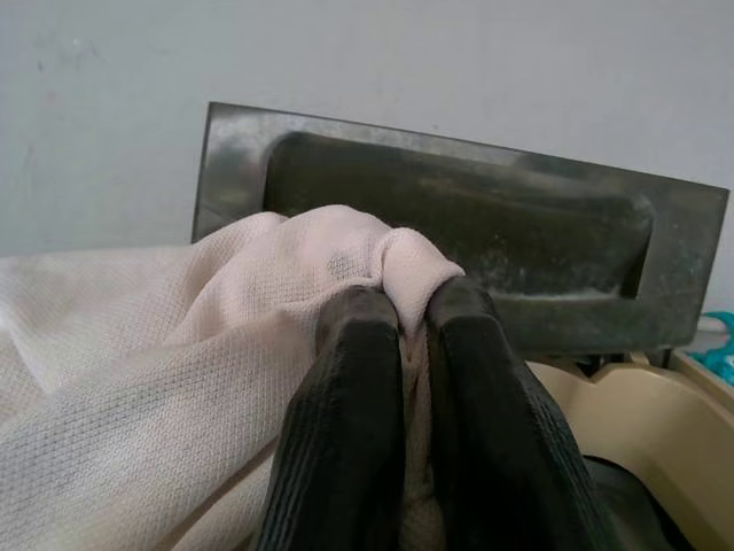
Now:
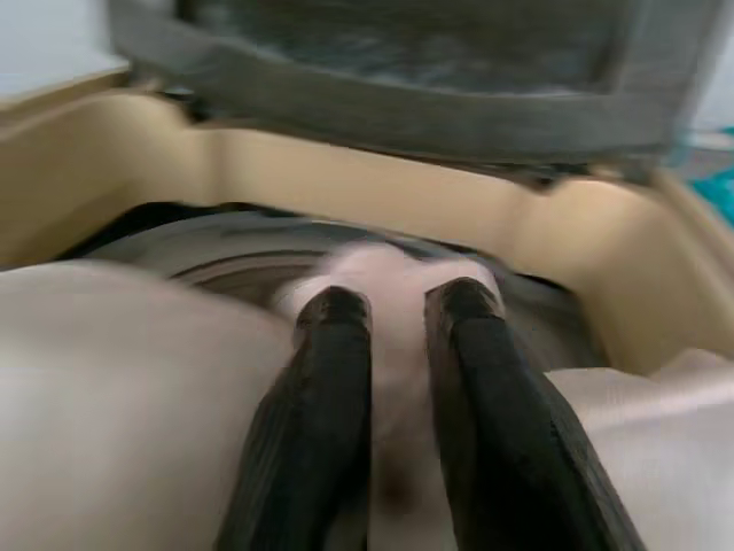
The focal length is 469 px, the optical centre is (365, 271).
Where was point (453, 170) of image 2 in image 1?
hidden
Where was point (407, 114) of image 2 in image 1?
hidden
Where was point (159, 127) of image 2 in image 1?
hidden
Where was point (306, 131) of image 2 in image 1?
hidden
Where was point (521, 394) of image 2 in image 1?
on the gripper
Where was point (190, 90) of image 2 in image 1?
hidden
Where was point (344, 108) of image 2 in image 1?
hidden
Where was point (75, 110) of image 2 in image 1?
hidden
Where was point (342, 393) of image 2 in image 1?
on the gripper
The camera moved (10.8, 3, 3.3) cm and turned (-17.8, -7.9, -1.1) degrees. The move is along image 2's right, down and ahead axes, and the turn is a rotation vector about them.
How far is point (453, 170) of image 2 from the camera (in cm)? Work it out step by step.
In image 1: hidden, so can't triangulate
Estimated depth ≈ 33.7 cm
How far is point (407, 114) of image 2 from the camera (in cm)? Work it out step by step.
In image 1: hidden, so can't triangulate
Estimated depth ≈ 33.1 cm
